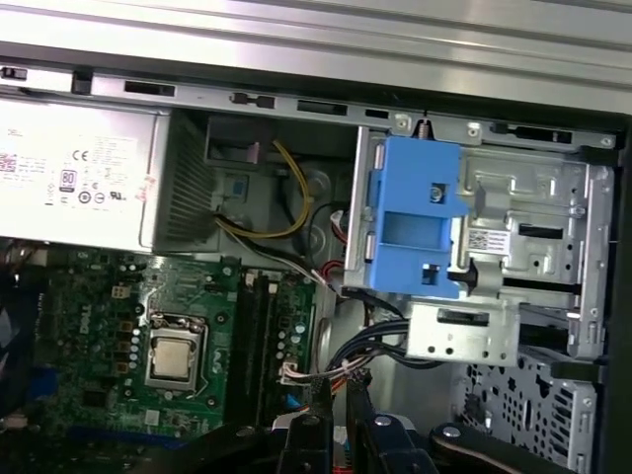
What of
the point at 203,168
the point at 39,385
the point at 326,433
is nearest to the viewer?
the point at 326,433

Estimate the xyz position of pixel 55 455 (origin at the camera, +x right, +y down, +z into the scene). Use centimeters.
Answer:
(-20.3, 16.7, 30.1)

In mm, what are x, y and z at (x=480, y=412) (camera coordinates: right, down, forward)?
(138, 143, 324)

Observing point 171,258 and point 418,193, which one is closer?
point 418,193

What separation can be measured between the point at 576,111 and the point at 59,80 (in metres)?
0.273

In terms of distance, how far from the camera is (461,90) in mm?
203

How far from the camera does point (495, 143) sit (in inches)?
8.30

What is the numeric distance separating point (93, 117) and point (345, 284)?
0.544 ft

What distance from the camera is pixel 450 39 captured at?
0.203 meters

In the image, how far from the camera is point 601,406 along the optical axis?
201 millimetres

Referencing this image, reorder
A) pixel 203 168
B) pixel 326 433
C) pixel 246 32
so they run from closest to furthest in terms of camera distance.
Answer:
pixel 326 433 < pixel 246 32 < pixel 203 168

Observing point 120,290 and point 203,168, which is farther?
point 120,290

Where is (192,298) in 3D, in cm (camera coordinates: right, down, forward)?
(-11.2, 5.2, 35.1)

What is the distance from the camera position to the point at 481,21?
8.03 inches

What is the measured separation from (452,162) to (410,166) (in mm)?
23

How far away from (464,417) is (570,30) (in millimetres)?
308

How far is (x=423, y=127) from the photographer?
206mm

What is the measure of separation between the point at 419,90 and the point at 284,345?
0.777 ft

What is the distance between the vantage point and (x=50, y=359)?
0.344 metres

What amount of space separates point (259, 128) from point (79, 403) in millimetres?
304

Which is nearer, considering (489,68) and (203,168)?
(489,68)

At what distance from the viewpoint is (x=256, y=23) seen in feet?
0.663

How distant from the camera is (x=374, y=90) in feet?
0.665
